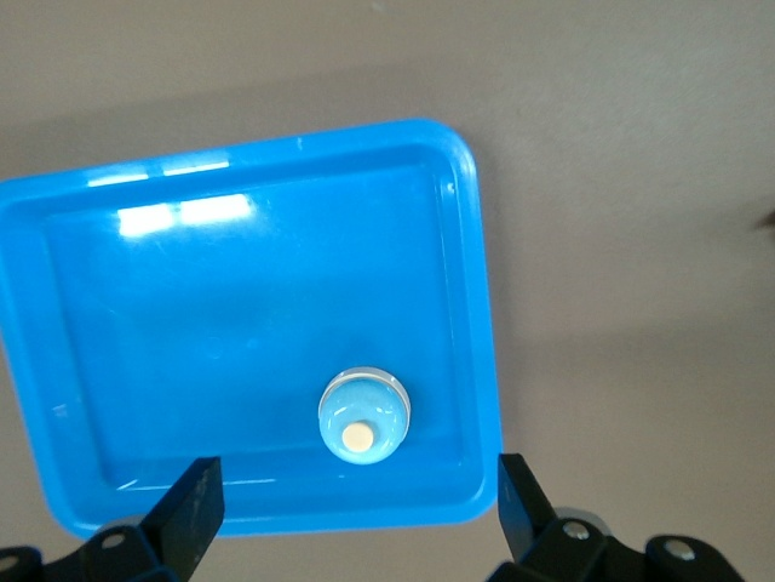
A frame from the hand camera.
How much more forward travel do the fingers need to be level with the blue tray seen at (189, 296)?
173 mm
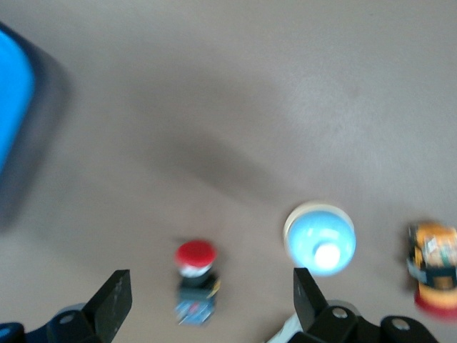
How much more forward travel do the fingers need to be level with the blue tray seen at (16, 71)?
77 mm
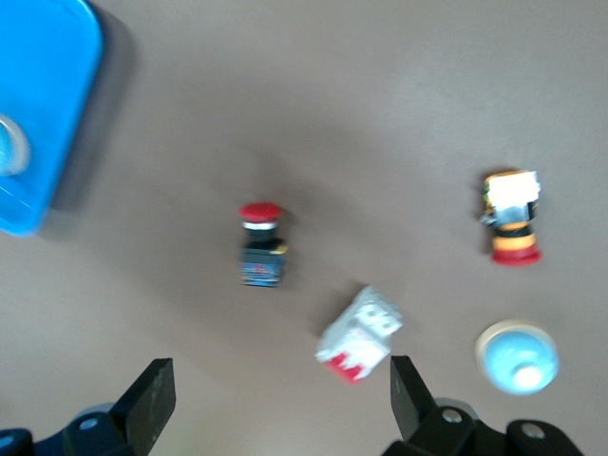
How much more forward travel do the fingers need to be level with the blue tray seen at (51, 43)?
226 mm
